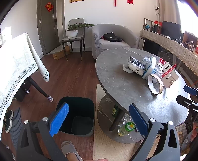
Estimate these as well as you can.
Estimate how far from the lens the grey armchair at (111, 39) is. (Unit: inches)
42.7
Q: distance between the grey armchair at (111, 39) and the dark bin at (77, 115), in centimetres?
115.4
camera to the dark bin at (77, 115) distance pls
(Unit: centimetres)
59.5
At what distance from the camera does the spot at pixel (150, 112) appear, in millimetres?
124
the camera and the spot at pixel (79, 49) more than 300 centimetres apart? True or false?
False.
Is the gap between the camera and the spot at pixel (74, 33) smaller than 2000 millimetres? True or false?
True.
